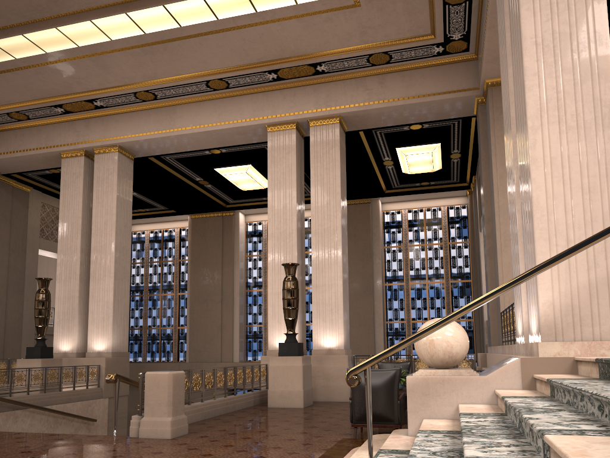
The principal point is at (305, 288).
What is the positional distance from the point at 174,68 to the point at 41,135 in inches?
188

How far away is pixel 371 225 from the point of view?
18.4 m

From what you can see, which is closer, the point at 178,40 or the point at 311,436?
the point at 311,436

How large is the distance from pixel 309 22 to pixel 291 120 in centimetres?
241

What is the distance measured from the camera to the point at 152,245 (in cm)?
2134

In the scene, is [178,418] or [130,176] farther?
[130,176]

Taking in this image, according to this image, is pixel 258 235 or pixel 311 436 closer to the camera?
pixel 311 436

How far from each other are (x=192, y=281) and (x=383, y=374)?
14.8 meters

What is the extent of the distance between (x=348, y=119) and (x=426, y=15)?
9.30 feet

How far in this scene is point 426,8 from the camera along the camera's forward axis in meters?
9.71

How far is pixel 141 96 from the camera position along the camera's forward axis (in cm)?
1272

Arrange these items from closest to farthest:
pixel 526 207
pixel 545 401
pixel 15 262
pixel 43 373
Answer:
pixel 545 401 → pixel 526 207 → pixel 43 373 → pixel 15 262

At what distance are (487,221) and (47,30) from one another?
9524 millimetres

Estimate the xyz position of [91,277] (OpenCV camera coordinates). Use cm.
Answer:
(-539, -30, 1325)

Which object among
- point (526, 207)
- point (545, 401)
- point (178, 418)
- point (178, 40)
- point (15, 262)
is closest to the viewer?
point (545, 401)

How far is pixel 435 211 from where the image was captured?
1843 cm

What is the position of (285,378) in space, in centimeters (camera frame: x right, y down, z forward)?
(-38, 169, 995)

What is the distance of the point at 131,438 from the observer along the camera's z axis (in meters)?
6.52

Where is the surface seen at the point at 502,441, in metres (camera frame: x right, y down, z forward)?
(0.98, 0.76, 2.62)

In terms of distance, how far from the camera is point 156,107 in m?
13.1

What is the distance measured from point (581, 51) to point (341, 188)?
24.3 ft

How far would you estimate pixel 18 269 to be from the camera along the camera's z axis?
53.1ft

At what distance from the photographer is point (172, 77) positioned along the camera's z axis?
473 inches
